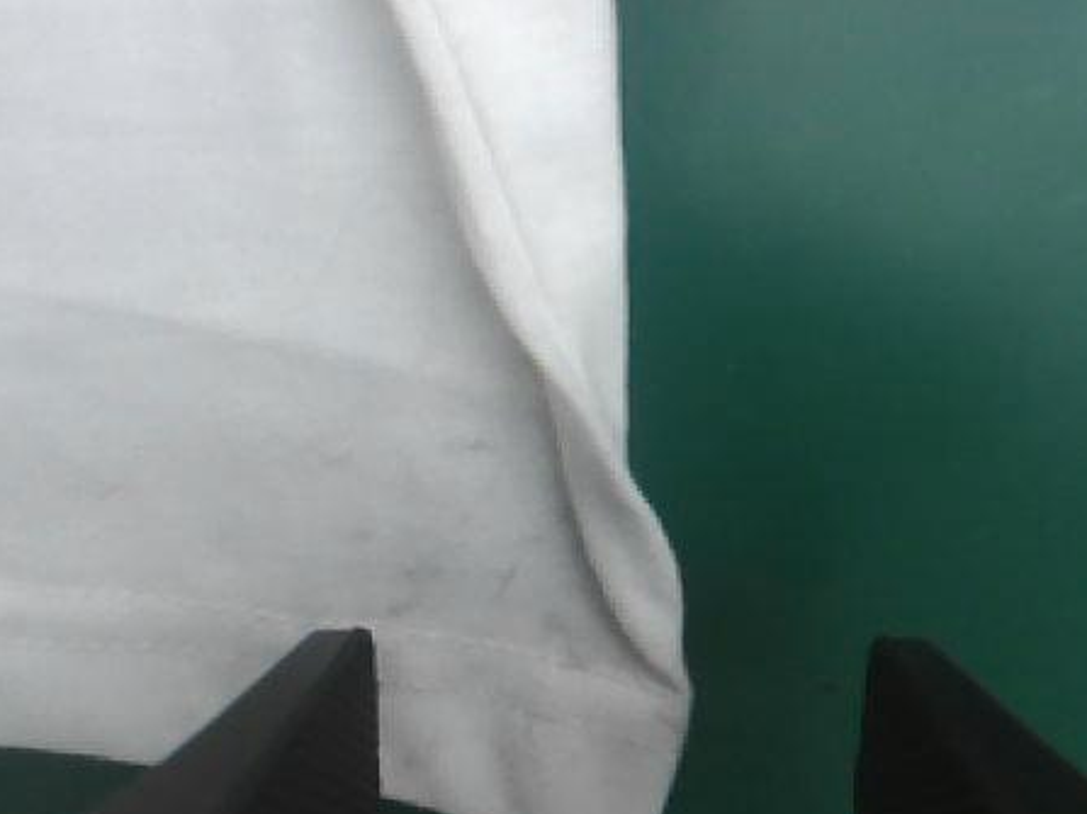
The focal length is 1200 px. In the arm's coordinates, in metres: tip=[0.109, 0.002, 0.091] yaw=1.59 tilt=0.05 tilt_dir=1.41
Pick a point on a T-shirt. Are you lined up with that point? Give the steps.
T-shirt: at (173, 317)
Where the gripper would land: (613, 641)
Gap right in the picture ≈ -0.046 m
Gap up in the picture ≈ 0.037 m
Picture right, in the arm's axes = (cos(yaw), sin(yaw)) = (cos(1.59), sin(1.59)) = (-0.019, 1.000)
Picture up, in the arm's axes = (-sin(yaw), cos(yaw)) = (-1.000, -0.019)
Move = gap right * picture right + gap up * picture up = -0.046 * (-0.019, 1.000) + 0.037 * (-1.000, -0.019) = (-0.036, -0.047) m
Goal = tip + move = (0.109, 0.002) + (-0.036, -0.047) = (0.073, -0.045) m
Distance to move = sqrt((-0.036)^2 + (-0.047)^2) = 0.059 m
Lined up (within 0.02 m)? 0.059 >= 0.02, so no
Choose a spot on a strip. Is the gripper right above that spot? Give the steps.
Strip: at (562, 195)
Where the gripper would land: (613, 641)
Gap right in the picture ≈ -0.006 m
Gap up in the picture ≈ 0.050 m
Picture right, in the arm's axes = (cos(yaw), sin(yaw)) = (cos(1.59), sin(1.59)) = (-0.019, 1.000)
Picture up, in the arm's axes = (-sin(yaw), cos(yaw)) = (-1.000, -0.019)
Move = gap right * picture right + gap up * picture up = -0.006 * (-0.019, 1.000) + 0.050 * (-1.000, -0.019) = (-0.050, -0.007) m
Goal = tip + move = (0.109, 0.002) + (-0.050, -0.007) = (0.059, -0.005) m
Distance to move = sqrt((-0.050)^2 + (-0.007)^2) = 0.050 m
Lined up (within 0.02 m)? 0.050 >= 0.02, so no
